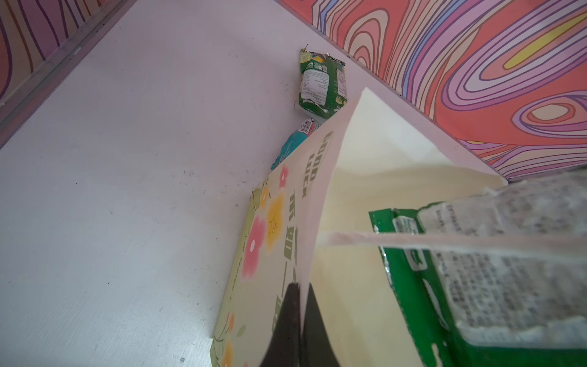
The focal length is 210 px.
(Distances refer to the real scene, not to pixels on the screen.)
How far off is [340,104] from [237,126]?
0.223 m

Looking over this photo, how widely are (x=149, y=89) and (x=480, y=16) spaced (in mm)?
637

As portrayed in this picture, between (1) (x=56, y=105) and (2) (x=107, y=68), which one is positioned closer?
(1) (x=56, y=105)

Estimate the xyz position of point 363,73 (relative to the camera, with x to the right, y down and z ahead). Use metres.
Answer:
(0.182, -0.260, 0.533)

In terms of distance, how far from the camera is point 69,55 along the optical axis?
30.3 centimetres

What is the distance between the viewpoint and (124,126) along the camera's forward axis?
0.964ft

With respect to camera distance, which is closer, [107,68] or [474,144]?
[107,68]

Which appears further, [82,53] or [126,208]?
[82,53]

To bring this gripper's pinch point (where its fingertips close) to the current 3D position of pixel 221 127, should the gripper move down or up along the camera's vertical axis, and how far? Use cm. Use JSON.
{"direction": "up", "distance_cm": 13.5}

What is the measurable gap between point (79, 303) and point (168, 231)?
0.111m

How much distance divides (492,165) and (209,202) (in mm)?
934

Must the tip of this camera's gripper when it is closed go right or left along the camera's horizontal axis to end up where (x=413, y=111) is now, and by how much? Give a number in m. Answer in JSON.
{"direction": "right", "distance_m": 0.337}

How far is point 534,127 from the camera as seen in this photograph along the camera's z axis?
22.40 inches

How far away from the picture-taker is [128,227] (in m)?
0.271

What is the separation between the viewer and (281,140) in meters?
0.390

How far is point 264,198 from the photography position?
0.666 feet

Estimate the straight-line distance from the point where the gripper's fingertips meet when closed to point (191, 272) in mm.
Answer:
251

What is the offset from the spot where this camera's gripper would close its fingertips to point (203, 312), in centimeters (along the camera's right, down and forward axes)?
(-12.6, 12.1, 18.9)

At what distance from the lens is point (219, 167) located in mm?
334

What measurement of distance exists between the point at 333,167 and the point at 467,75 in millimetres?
642

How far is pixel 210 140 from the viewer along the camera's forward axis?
1.109ft

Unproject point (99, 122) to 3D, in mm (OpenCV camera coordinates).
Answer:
(-269, -75, 283)

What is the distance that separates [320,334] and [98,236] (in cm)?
31.9

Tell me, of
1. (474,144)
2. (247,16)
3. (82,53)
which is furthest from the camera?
(474,144)

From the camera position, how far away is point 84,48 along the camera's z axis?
30.3 cm

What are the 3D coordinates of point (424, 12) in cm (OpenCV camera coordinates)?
(27.7, -33.4, 43.5)

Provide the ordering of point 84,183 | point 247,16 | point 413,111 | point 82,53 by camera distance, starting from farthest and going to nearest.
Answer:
point 413,111 → point 247,16 → point 82,53 → point 84,183
